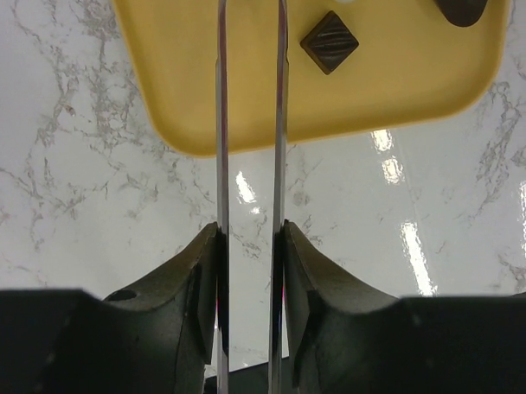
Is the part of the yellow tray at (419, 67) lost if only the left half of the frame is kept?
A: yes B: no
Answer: A
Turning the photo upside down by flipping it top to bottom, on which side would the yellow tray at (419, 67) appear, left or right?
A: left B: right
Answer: B
